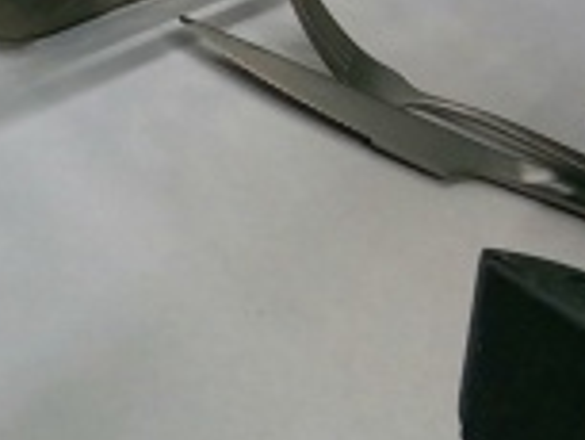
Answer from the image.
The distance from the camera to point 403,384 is 22.0 cm.
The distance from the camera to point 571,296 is 9.4 cm.
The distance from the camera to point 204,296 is 21.1 cm.
